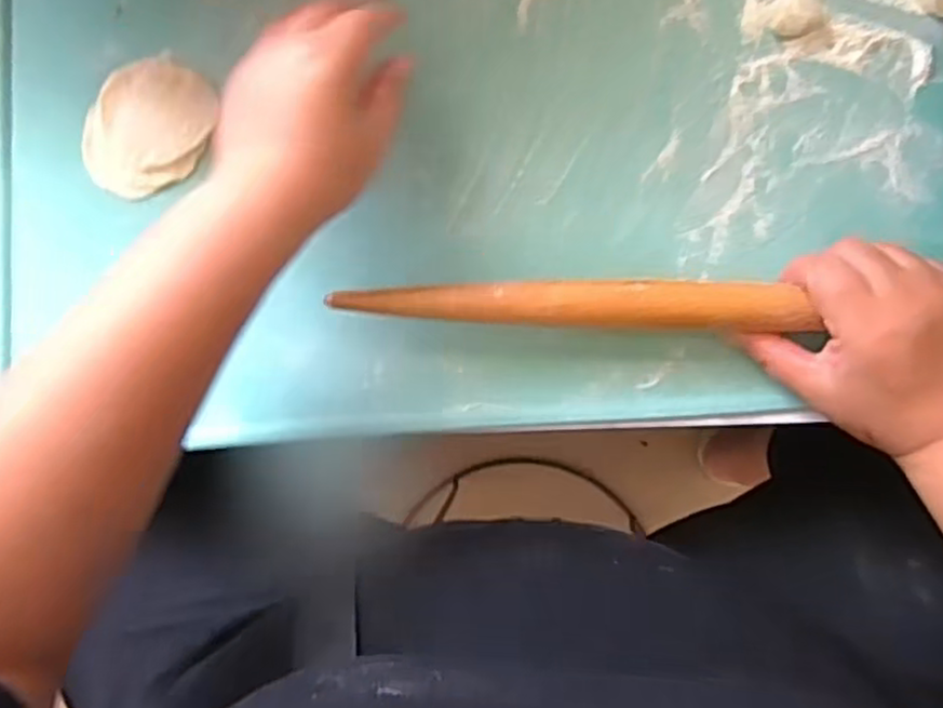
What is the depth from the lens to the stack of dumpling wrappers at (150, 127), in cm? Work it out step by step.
Edges: (149, 57), (149, 197)
Physical size across the line of sight ~ 8.0 cm
Size in the image = 197 - 57 = 140 px
Focal length ~ 760 px
Depth = focal length * physical size / size in the image = 760 * 8.0 / 140 = 43.4 cm
